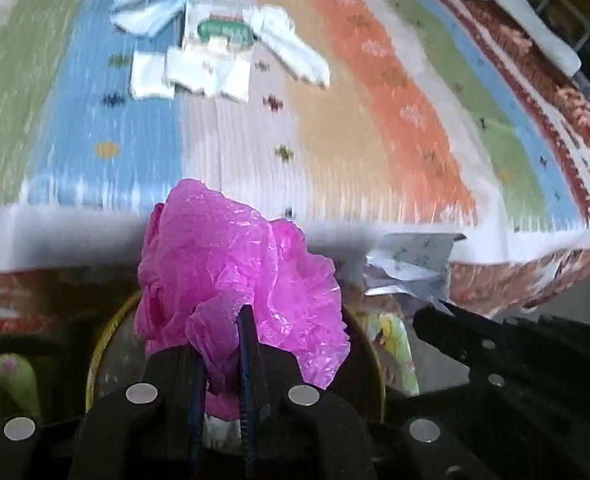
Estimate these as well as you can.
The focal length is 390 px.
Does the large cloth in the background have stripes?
Yes, it does.

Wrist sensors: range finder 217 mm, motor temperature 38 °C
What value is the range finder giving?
The range finder reads 217 mm.

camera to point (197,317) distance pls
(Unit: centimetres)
11.3cm

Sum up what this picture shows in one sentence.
A black gripper holds a crumpled pink plastic bag over a round, dark container, with a striped cloth covered in small scraps behind it.

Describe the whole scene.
Black gripper fingers in the foreground hold a wad of thin, bright pink plastic above a round, dark container with a yellowish rim. Behind it is a cloth with green, blue, pale, tan and orange stripes, with white and light-blue crumpled pieces lying on it near the top. Another black mechanical part and a silvery, crumpled piece are on the right.

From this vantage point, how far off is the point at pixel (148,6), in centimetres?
35.8cm

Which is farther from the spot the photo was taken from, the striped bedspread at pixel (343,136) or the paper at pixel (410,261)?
the striped bedspread

